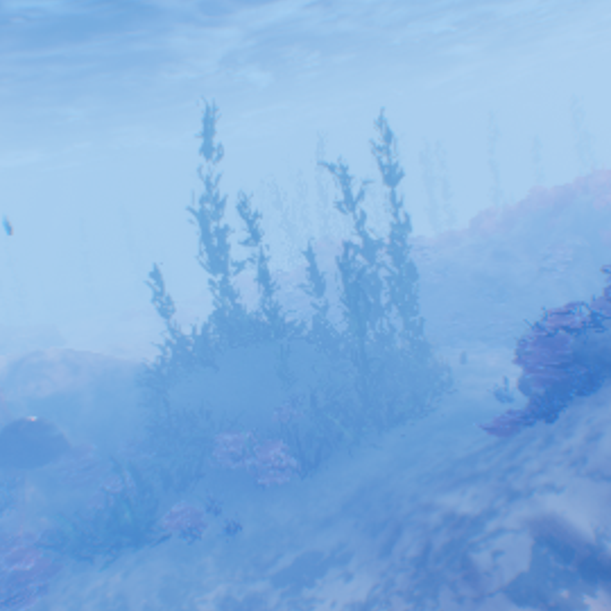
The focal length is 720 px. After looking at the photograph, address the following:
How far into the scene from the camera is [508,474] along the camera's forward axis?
11641 millimetres

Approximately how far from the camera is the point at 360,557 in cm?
1272

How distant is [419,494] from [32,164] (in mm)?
60683

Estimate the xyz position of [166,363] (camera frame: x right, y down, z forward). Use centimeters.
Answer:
(-438, 180, 2258)

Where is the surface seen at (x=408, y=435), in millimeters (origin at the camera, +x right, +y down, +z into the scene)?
(2391, 3046, 17039)

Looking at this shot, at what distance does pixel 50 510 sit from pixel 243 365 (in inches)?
239

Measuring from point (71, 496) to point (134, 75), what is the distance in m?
22.1

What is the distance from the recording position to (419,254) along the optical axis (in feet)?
93.2

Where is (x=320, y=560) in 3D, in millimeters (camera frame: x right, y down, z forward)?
(255, 4700, 13400)

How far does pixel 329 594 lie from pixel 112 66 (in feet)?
83.8

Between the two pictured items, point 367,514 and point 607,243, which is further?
point 607,243

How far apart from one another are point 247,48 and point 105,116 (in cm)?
1567

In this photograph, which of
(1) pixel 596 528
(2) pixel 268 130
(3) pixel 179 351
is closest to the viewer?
(1) pixel 596 528

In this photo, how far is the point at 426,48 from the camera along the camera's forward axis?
43.1 metres

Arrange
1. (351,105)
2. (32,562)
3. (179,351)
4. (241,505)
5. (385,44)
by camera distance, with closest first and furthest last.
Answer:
(32,562)
(241,505)
(179,351)
(385,44)
(351,105)

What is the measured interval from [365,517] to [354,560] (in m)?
1.27

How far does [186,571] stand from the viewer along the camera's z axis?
14926 millimetres

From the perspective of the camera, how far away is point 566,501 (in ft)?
33.5

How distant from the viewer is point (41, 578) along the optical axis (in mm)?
15431

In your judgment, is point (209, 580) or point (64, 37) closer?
point (209, 580)

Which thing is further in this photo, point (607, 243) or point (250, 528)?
point (607, 243)

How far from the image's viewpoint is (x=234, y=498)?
55.0ft

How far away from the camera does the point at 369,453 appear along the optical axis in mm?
16580
